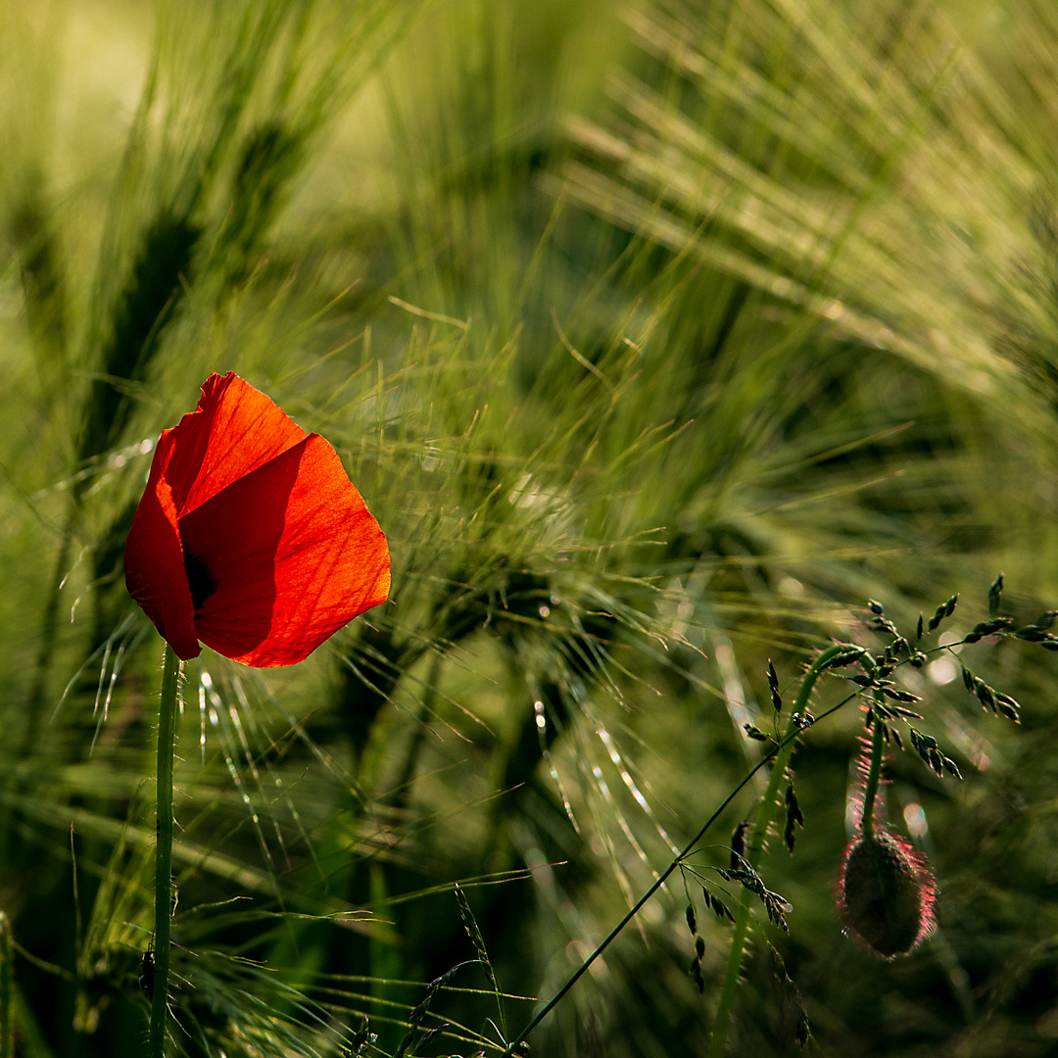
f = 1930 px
Q: I'm wondering how far the poppy stem at [873, 776] is from the green slender stem at [693, 844].
A: Around 3.1 cm.
Q: Looking at this photo, what's the depth of the poppy stem at [873, 776]?
A: Around 31.3 cm.
Q: quick q: the red poppy flower at [250, 533] under 13 cm from the cam? True or false?
A: False.
Q: The spot at pixel [202, 164] is how far from the camera?
A: Around 42.0 cm.
Q: depth of the green slender stem at [693, 844]
A: Around 31.4 cm.
Q: How far from the camera would you say the green seed pod at [886, 895] is?
A: Around 31.8 cm.
Q: I'm wondering how far the green seed pod at [886, 895] is from the red poppy flower at [250, 533].
A: Around 12.1 cm.
Q: The spot at pixel [863, 886] closer than 10 cm to the lens? True or false?
A: False.
